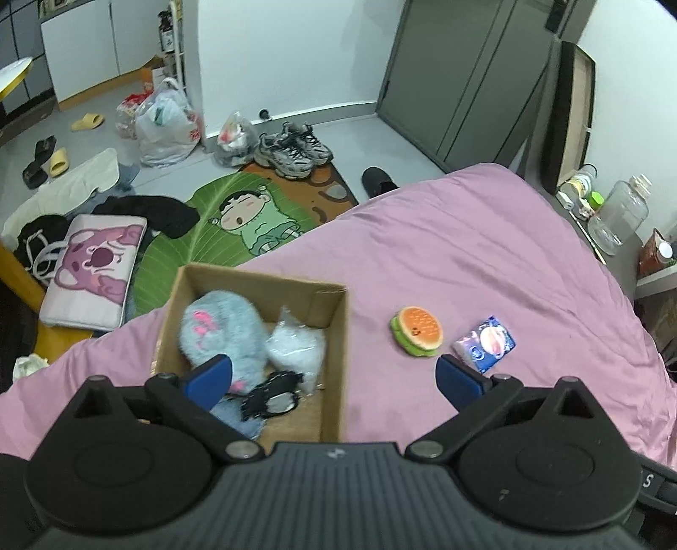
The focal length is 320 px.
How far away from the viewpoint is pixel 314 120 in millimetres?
1335

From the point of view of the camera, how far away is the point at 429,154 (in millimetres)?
1354

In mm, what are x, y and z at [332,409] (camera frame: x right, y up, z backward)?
(-2, -108, -254)

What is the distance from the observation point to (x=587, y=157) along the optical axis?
0.739 m

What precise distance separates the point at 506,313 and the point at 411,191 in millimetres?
249

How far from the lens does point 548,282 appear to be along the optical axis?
1.408 ft

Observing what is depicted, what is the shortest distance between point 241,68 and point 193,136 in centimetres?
32.5

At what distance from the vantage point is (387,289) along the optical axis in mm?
389

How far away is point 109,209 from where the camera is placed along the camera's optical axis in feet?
2.668

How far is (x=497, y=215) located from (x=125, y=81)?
2257mm

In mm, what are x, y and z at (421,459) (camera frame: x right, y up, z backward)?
(18, -37, -57)

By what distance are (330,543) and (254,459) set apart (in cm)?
2.6

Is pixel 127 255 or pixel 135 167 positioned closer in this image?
pixel 127 255

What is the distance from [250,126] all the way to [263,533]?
3.977 ft

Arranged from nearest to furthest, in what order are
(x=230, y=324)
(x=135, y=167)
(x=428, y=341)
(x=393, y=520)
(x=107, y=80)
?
(x=393, y=520) < (x=230, y=324) < (x=428, y=341) < (x=135, y=167) < (x=107, y=80)

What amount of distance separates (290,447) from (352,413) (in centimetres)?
26.8

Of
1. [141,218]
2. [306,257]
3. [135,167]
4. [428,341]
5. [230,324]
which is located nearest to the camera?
[230,324]

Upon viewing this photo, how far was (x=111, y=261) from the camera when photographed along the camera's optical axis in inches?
28.76

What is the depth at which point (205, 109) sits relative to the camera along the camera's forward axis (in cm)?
99.8

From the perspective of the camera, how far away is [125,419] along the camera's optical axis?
0.201ft

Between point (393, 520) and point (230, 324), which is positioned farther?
point (230, 324)

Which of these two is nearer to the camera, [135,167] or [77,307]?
[77,307]

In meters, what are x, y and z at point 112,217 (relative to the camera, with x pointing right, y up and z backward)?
(-0.702, 0.205, -0.802)
